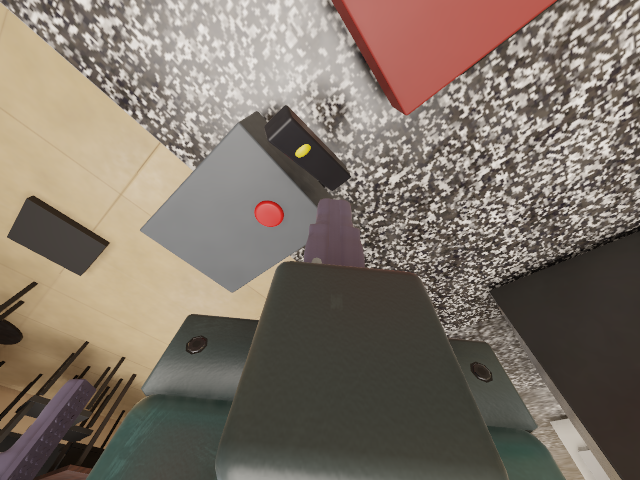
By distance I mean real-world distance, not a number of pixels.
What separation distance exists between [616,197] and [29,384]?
4.764 metres

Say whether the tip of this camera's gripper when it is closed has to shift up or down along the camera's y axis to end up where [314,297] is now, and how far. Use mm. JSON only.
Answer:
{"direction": "down", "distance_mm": 31}

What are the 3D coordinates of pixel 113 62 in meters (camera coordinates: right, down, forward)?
(-0.199, -0.171, 0.231)

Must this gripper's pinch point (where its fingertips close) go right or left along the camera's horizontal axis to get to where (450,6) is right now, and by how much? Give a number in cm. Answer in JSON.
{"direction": "right", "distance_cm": 7.1}

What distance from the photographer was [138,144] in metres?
1.149

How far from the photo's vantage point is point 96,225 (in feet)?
4.717

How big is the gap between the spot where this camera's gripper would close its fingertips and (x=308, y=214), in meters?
0.063

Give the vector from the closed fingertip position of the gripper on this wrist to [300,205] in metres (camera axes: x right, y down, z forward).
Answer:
(-0.027, -0.011, 0.054)

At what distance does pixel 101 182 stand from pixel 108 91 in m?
1.402

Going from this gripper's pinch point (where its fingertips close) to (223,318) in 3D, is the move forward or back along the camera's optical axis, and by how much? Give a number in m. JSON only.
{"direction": "back", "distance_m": 0.104}

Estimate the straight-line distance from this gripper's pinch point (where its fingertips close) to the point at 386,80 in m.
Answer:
0.101

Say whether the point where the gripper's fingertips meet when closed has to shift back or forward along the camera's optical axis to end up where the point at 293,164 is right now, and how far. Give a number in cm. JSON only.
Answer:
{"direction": "forward", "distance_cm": 6.3}

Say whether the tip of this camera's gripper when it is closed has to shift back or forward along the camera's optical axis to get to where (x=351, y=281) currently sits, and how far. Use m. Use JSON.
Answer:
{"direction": "back", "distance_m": 0.120}

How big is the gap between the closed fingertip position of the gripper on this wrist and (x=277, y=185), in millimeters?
69

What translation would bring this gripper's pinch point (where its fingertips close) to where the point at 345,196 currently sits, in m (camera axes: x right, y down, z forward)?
(0.023, -0.035, 0.140)

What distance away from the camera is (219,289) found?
1.741 metres

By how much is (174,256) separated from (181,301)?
18.32 inches

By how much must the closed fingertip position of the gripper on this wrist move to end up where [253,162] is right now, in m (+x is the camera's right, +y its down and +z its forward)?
(-0.065, -0.043, 0.031)

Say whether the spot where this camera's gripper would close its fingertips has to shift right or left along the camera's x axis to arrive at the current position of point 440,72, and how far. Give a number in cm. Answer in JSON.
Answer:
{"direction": "right", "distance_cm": 7.5}

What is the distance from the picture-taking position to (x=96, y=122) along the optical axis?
1097mm
